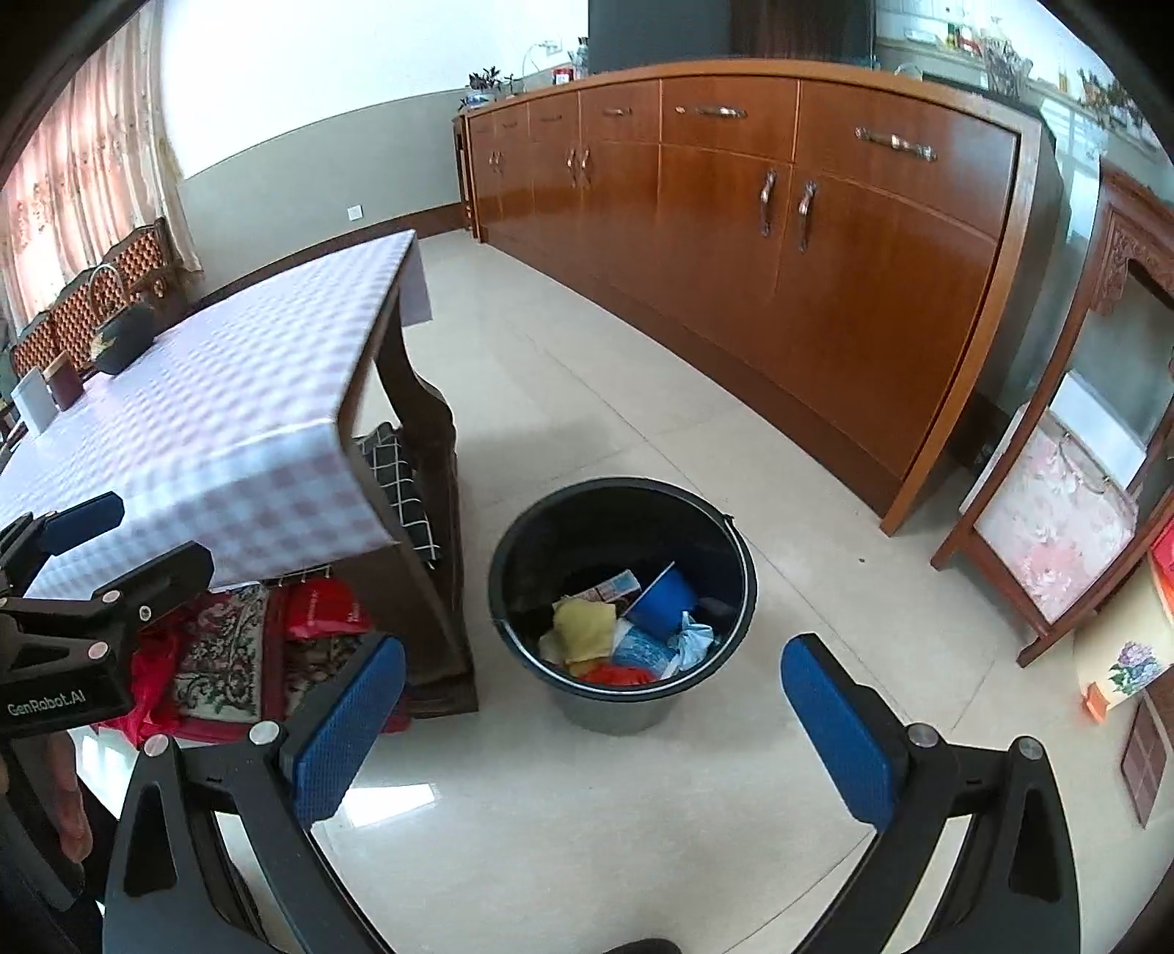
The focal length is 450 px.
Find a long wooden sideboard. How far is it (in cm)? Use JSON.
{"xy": [829, 236], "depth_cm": 57.8}
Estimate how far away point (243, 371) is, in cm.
27.3
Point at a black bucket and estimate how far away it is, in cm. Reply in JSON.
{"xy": [593, 531], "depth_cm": 51.8}
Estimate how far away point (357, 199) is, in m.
1.940
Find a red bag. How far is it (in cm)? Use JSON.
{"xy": [323, 607], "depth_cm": 50.7}
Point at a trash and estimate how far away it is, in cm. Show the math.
Position in the image: (585, 624)
Edge pixels: (584, 599), (584, 660)
Span in the image = 660 − 599 = 61 px
Physical span ≈ 6.7 cm
Distance from the camera = focal length × physical span ÷ span in the image = 450 × 6.7 ÷ 61 = 49.4 cm
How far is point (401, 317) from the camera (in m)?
0.639
